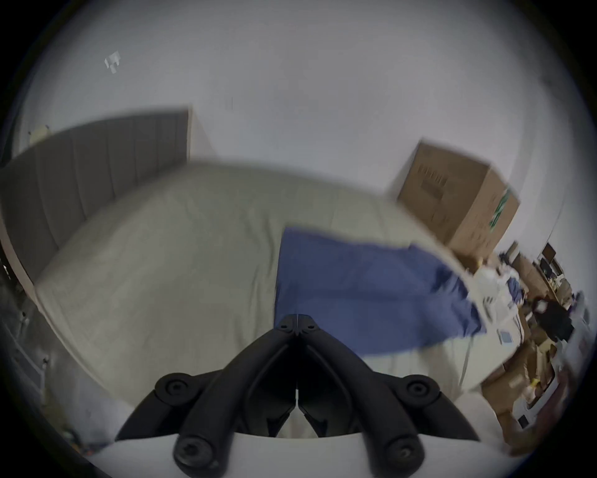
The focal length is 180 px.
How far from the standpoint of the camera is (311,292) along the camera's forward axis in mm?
332

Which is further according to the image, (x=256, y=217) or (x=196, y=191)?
(x=196, y=191)

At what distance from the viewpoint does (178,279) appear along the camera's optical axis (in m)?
0.280

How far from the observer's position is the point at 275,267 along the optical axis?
1.204ft

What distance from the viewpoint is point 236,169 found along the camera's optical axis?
864mm

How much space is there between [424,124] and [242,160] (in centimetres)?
127.3

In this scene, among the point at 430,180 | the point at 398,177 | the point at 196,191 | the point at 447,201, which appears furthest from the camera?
the point at 398,177

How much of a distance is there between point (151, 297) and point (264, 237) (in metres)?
0.295

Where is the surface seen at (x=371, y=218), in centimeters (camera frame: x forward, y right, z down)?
(70.1, 30.4, -9.0)

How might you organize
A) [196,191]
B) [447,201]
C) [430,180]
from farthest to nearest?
[430,180] → [447,201] → [196,191]

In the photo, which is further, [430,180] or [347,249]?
[430,180]

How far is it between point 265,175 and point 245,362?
0.891 metres

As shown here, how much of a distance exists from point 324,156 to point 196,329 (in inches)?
42.95

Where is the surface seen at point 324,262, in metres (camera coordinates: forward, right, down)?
(0.408, 0.059, 0.053)

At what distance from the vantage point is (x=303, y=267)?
38.1 centimetres

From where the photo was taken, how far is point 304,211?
0.602 m

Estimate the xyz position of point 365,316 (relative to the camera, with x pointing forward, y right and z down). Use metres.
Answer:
(0.304, 0.128, 0.147)

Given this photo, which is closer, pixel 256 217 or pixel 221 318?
pixel 221 318

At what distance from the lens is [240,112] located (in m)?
0.848

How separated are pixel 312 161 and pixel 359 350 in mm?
1052

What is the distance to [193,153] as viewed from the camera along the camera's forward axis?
0.976m

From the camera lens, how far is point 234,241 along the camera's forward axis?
1.325 feet

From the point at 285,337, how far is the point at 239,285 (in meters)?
0.257
